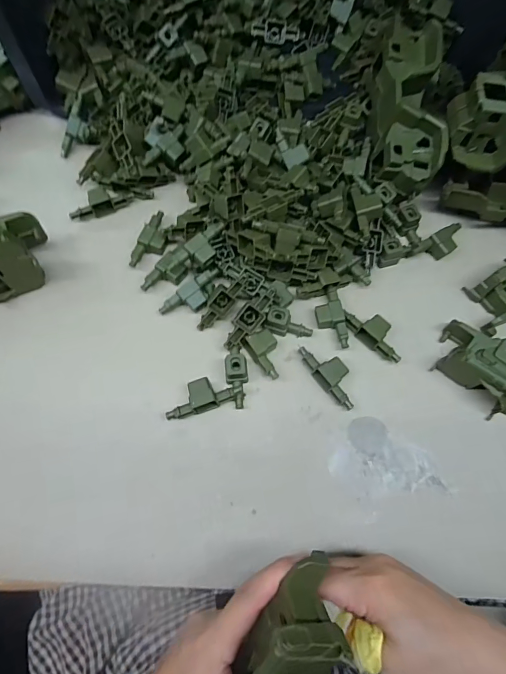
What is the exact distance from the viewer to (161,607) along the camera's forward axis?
1.429 feet

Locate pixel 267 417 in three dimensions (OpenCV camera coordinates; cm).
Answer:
(1.3, 7.2, 34.8)

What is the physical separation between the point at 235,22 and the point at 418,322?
0.40m

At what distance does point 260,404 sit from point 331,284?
136 millimetres

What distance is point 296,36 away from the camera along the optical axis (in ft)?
1.46

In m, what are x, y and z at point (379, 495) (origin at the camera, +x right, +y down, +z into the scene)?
(0.108, 0.134, 0.332)

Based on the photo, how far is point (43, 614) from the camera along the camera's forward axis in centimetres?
43.8

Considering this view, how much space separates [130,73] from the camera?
1.443ft

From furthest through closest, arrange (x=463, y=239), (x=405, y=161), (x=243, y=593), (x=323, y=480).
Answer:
1. (x=463, y=239)
2. (x=405, y=161)
3. (x=323, y=480)
4. (x=243, y=593)

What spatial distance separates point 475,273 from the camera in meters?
0.41

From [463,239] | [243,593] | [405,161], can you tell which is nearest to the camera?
[243,593]

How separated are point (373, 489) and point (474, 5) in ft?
1.72

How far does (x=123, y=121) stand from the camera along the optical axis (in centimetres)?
41.0

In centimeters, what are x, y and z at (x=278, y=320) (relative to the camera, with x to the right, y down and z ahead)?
(2.3, -1.5, 35.8)

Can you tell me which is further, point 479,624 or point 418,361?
point 418,361

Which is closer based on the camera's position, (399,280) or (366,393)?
(366,393)

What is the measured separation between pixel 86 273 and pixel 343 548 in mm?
354

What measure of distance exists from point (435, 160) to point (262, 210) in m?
0.17

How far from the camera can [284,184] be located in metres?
0.38

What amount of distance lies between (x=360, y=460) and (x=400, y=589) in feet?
0.35

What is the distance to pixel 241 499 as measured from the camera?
0.33m

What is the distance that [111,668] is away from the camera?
40.5 centimetres
